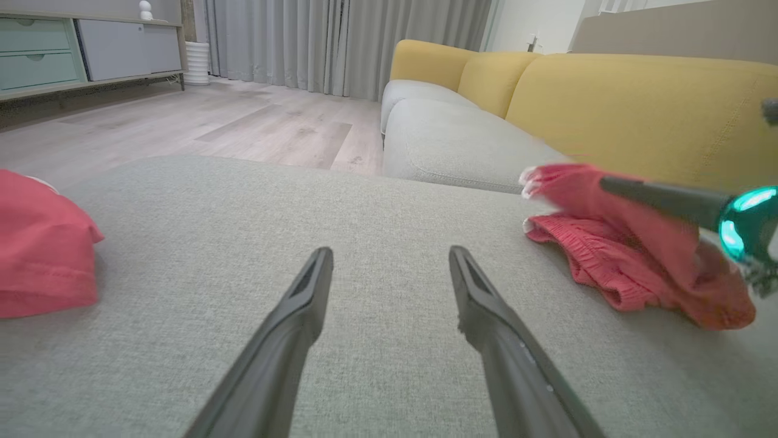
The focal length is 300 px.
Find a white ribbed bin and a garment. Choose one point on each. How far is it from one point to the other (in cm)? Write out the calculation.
White ribbed bin: at (198, 55), depth ≈ 255.7 cm
Garment: at (641, 257), depth ≈ 23.8 cm
Gap in the image plane ≈ 247.4 cm
Depth gap = 255.7 − 23.8 = 231.9 cm
Straight-line distance = √(gap in the image plane² + depth gap²) = √(247.4² + 231.9²) = 339.1 cm
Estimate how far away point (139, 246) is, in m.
0.23
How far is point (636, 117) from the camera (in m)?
0.75
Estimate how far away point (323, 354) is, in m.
0.18
